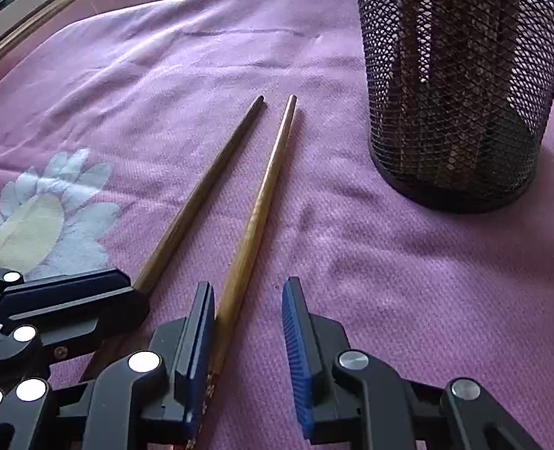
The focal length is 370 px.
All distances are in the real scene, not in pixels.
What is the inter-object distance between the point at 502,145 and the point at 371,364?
8.3cm

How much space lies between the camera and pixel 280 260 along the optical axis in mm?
135

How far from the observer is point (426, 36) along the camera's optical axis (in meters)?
0.087

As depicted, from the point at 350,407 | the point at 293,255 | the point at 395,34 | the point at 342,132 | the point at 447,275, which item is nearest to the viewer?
the point at 350,407

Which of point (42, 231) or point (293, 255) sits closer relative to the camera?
point (293, 255)

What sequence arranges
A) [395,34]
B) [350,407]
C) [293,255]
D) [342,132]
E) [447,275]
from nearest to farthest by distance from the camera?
[350,407] → [395,34] → [447,275] → [293,255] → [342,132]

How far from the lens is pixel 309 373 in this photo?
0.247 feet

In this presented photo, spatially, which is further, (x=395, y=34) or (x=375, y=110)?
(x=375, y=110)

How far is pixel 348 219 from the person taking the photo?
5.44 inches

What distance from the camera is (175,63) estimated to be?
0.244 meters

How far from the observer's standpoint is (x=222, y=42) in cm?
24.6

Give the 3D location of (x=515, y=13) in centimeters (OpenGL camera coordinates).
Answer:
(6.2, 5.1, -6.8)

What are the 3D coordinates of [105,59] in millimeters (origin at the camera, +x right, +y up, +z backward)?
(-157, 152, -291)

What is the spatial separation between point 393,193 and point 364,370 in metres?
0.083

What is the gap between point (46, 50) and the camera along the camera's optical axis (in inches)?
14.18

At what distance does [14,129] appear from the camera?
0.856 feet

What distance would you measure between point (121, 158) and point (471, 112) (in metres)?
0.174

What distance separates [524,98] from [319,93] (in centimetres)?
11.5

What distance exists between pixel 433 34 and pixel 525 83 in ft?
0.107

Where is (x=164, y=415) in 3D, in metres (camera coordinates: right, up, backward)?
(-0.021, -0.038, -0.064)

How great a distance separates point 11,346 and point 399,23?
0.474 feet

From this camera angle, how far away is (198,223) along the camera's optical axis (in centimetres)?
15.4
